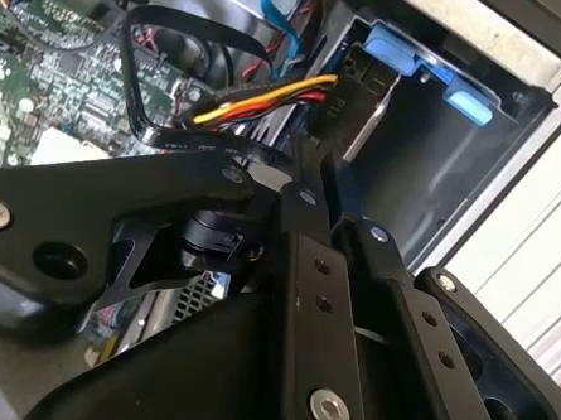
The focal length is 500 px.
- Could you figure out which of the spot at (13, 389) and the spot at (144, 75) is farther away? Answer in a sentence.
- The spot at (144, 75) is the more distant one.
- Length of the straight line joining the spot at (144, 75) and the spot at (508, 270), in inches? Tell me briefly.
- Roughly 12.0 in in a straight line.
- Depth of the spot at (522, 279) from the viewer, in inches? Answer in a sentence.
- The camera is 15.4 in from the spot at (522, 279).
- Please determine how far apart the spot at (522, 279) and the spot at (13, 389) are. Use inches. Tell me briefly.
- approx 15.7 in
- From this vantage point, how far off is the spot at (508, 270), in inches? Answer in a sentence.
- The camera is 15.2 in from the spot at (508, 270).
